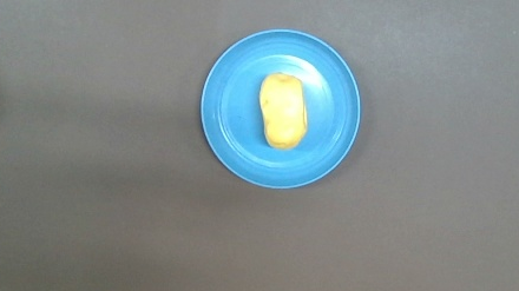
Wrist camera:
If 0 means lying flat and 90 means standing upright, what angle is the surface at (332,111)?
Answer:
approximately 11°
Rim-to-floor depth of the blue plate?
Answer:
approximately 1.4 centimeters
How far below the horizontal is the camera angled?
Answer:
approximately 80°
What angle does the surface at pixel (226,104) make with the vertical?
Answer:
approximately 75°
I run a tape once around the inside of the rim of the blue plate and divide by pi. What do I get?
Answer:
approximately 18.2 centimeters
